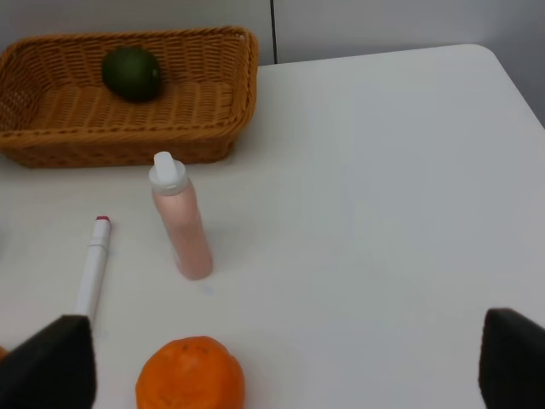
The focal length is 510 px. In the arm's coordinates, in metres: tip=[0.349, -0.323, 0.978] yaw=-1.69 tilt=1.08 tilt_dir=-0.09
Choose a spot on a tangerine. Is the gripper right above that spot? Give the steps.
Tangerine: at (192, 375)
Where the gripper would land: below the picture
Gap right in the picture: about -0.071 m
Gap up in the picture: about 0.078 m
Picture right, in the arm's axes = (cos(yaw), sin(yaw)) = (cos(-1.69), sin(-1.69)) = (-0.119, -0.993)
Picture up, in the arm's axes = (-sin(yaw), cos(yaw)) = (0.993, -0.119)
Move = gap right * picture right + gap up * picture up = -0.071 * (-0.119, -0.993) + 0.078 * (0.993, -0.119) = (0.086, 0.061) m
Target = tip + move = (0.349, -0.323) + (0.086, 0.061) = (0.435, -0.262) m
Length of the move = sqrt(0.086^2 + 0.061^2) = 0.105 m
Lined up (within 0.02 m)? 0.105 >= 0.02, so no
